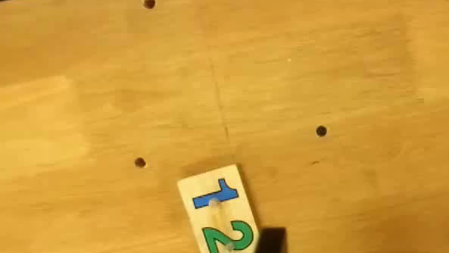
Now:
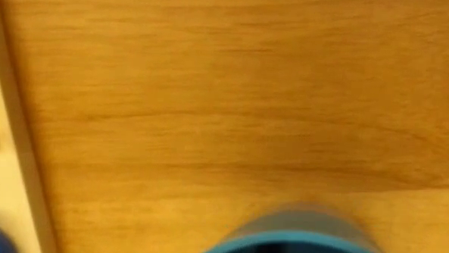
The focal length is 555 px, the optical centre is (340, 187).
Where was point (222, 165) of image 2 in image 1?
out of view
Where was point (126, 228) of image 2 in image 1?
out of view
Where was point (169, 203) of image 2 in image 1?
out of view
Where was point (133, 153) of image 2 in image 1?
out of view
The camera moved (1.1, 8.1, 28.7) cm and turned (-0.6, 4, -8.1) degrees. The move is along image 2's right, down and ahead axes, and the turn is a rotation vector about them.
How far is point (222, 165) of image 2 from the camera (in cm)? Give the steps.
Match in image 1: out of view, so can't triangulate
Depth ~ 20.5 cm
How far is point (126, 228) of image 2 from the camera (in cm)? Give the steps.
Match in image 1: out of view, so can't triangulate
Depth ~ 20.9 cm
